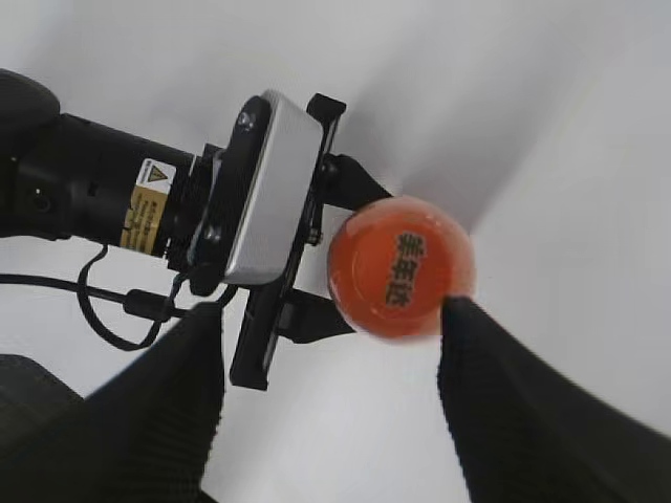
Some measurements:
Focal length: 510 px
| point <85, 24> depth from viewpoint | 0.418 m |
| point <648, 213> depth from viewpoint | 0.353 m |
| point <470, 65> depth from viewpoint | 0.374 m |
